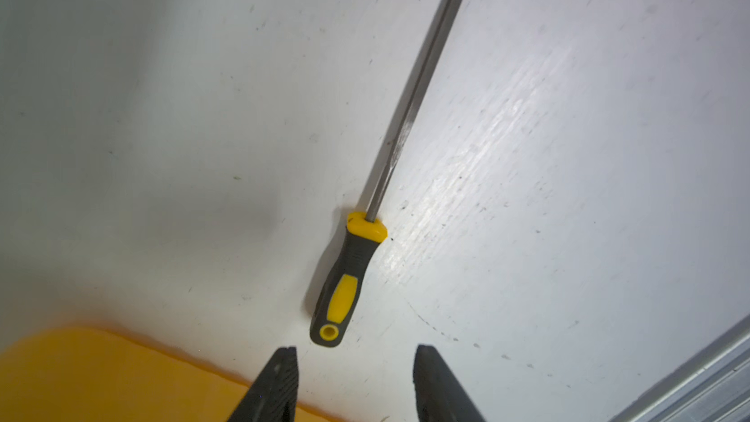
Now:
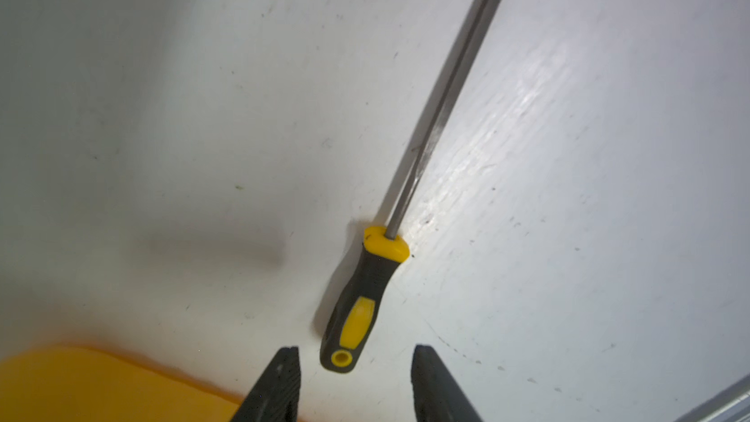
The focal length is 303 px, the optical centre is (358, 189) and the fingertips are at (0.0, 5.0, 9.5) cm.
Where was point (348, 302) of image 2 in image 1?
[334, 280]
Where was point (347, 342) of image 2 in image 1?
[333, 317]
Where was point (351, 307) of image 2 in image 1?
[336, 284]
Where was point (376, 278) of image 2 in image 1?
[359, 257]
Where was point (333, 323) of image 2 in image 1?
[321, 300]
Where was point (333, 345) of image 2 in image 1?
[321, 320]
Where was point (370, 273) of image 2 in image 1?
[353, 253]
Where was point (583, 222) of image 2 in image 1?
[541, 207]
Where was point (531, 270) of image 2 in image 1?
[498, 251]
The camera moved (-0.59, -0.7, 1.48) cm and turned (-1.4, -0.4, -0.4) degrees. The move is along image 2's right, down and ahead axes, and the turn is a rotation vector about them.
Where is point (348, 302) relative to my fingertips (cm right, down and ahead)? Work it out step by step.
Match in image 1: (334, 280)
Lens distortion: small
Corrected for the turn = (334, 280) rotated by (1.4, 0.4, 0.4) degrees = (336, 272)
Shift in y = 272 - 302 = -30 px
Pixels from centre = 272 - 189 = 83 px
Depth = (focal length * move down - pixels from centre * move ahead) / shift = (303 * (-0.7) - 83 * 1.48) / (-30) = (-212.1 - 122.84) / (-30) = -334.94 / (-30) = 11.2 cm
Right of the camera ~ -0.4 cm
Down from the camera ~ 3.9 cm
From the fingertips = (right, down, depth) - fingertips = (-0.4, 3.9, 11.2) - (0.0, 5.0, 9.5) = (-0.4, -1.1, 1.7) cm
If I closed now, would that point be between the fingertips? no
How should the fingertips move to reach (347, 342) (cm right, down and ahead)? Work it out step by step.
Match in image 1: (333, 317)
Lens distortion: small
Corrected for the turn = (333, 317) rotated by (1.4, 0.4, 0.4) degrees = (335, 308)
Shift in y = 308 - 342 = -34 px
Pixels from centre = 308 - 189 = 119 px
Depth = (focal length * move down - pixels from centre * move ahead) / shift = (303 * (-0.7) - 119 * 1.48) / (-34) = (-212.1 - 176.12) / (-34) = -388.22 / (-34) = 11.4 cm
Right of the camera ~ -0.4 cm
Down from the camera ~ 5.4 cm
From the fingertips = (right, down, depth) - fingertips = (-0.4, 5.4, 11.4) - (0.0, 5.0, 9.5) = (-0.4, 0.4, 1.9) cm
If I closed now, would that point be between the fingertips? no
